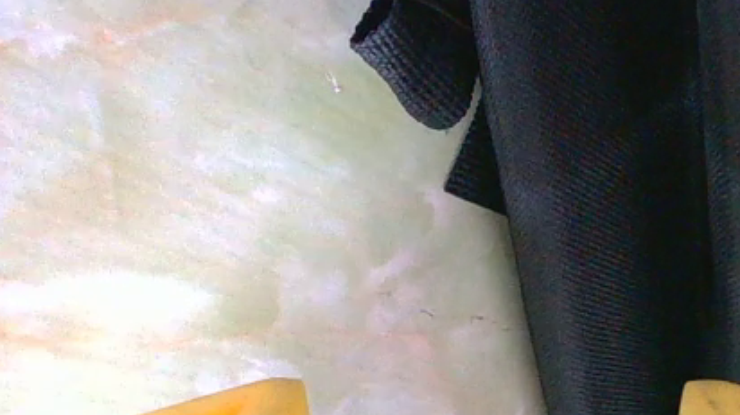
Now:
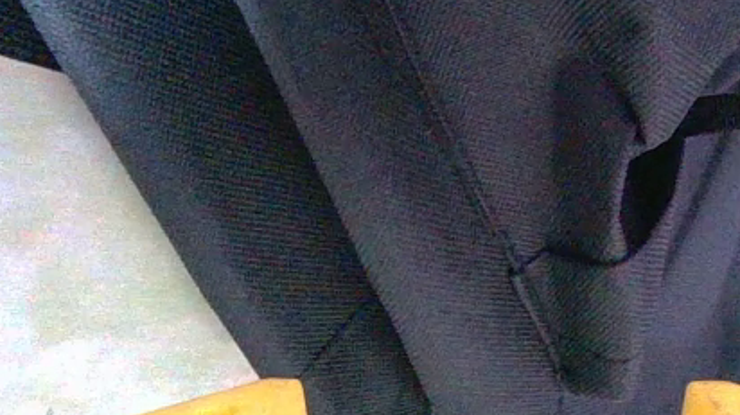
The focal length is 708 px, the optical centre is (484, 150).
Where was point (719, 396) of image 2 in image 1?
on the gripper
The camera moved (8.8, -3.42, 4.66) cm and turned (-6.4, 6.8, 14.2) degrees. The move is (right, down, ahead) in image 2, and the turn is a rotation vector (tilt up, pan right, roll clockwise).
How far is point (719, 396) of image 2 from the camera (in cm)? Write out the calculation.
Same point in image 1: it moves with the camera, so can't triangulate
Depth ≈ 8.2 cm
